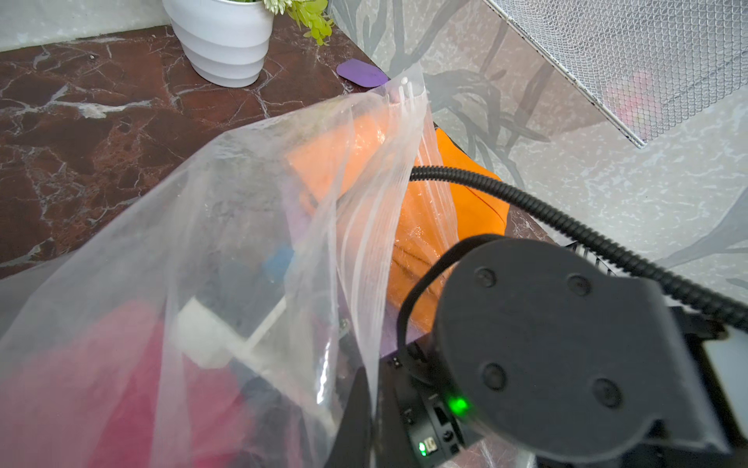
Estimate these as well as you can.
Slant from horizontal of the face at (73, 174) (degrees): 0
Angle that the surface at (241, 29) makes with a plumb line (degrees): 10
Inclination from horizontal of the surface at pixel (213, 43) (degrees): 79
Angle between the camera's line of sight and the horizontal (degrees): 56
